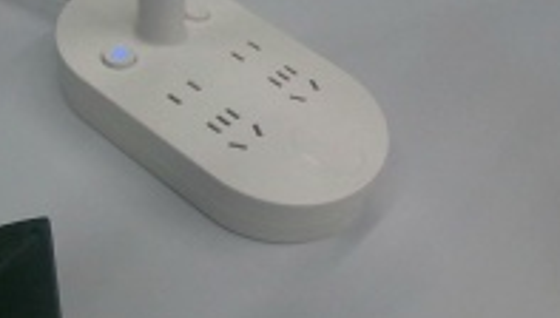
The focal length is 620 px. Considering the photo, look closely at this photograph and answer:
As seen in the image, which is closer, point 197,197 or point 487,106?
point 197,197

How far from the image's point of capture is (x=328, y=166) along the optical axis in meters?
0.273

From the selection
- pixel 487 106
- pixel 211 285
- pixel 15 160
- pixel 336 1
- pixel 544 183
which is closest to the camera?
pixel 211 285

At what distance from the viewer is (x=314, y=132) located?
0.286 m

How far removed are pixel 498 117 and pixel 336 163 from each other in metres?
0.136

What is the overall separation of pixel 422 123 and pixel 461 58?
7.2 centimetres

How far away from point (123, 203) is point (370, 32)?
0.647 ft

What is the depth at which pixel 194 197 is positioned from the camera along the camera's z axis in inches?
10.96

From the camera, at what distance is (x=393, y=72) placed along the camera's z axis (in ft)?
1.216

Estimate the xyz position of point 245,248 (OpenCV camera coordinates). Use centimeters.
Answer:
(-1.5, 4.0, 27.5)

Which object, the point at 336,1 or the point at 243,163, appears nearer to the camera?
the point at 243,163

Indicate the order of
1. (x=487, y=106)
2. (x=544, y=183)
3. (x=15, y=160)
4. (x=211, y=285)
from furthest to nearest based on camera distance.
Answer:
1. (x=487, y=106)
2. (x=544, y=183)
3. (x=15, y=160)
4. (x=211, y=285)

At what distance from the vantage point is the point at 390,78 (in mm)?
367

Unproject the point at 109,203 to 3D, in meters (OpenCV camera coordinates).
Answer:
(-0.076, 0.020, 0.279)

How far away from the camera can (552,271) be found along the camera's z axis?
29.5 cm

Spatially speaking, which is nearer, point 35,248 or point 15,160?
point 35,248

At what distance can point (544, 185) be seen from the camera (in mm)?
331

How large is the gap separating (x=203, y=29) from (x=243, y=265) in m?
0.125

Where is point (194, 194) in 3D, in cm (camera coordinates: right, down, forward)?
(-3.8, 1.6, 27.6)

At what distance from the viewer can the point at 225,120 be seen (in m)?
0.281

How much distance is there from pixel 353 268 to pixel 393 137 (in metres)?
0.089

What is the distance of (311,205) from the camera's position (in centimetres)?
25.8

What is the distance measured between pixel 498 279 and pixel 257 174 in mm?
126
